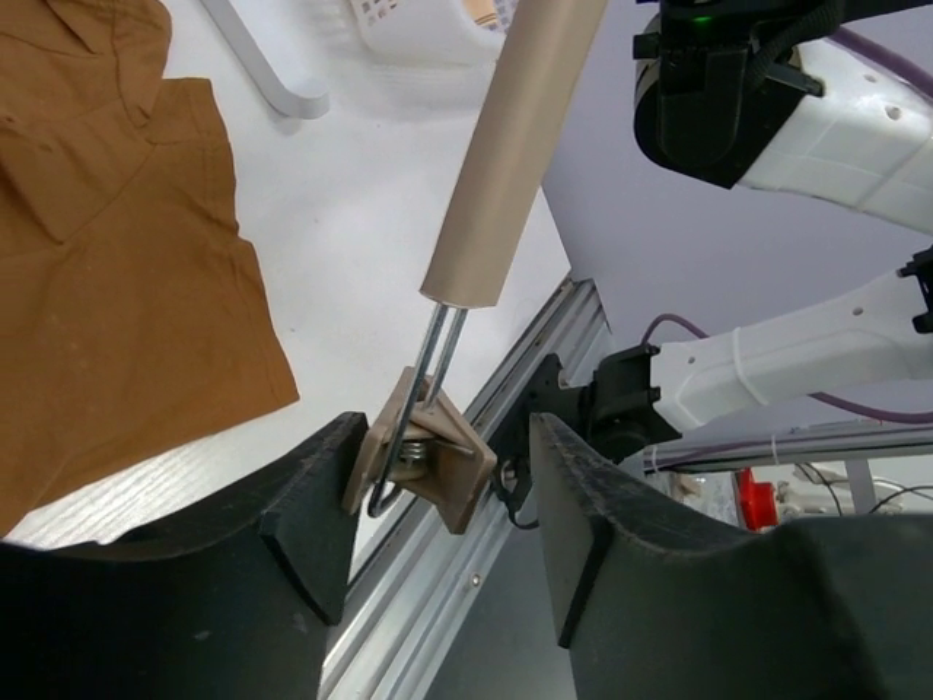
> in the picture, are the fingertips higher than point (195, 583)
yes
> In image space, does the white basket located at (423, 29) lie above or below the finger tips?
above
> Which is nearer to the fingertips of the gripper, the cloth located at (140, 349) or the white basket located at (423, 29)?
cloth
